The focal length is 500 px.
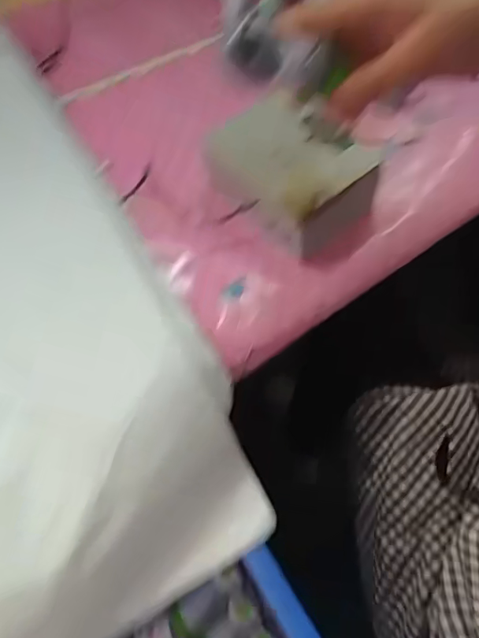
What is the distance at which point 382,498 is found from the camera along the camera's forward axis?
1.504 feet

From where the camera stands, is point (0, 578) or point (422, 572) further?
point (422, 572)

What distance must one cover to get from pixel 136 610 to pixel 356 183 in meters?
0.344

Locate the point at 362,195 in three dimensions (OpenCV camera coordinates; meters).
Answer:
(0.101, -0.101, 0.406)

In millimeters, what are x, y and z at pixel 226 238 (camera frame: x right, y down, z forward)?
(-11, -69, 428)

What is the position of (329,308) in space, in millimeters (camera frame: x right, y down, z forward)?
(72, -9, 398)

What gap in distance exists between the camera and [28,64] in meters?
0.518

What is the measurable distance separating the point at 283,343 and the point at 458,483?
0.217m

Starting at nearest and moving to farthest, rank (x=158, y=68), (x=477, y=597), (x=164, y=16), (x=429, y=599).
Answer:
(x=477, y=597)
(x=429, y=599)
(x=158, y=68)
(x=164, y=16)

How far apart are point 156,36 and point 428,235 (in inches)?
19.65

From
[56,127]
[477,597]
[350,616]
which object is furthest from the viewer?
[350,616]

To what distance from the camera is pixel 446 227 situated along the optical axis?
42.8 cm

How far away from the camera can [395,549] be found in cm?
44.9

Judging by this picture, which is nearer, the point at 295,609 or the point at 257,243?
the point at 295,609

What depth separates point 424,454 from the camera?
460 millimetres

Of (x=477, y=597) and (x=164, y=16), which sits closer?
(x=477, y=597)

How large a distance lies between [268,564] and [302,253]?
0.238 metres

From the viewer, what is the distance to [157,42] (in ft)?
2.294

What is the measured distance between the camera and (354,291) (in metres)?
0.404

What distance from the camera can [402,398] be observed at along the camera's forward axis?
0.468 meters

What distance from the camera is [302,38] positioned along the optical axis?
11.49 inches

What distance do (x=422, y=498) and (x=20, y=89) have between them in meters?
0.517

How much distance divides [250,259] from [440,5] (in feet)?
0.725
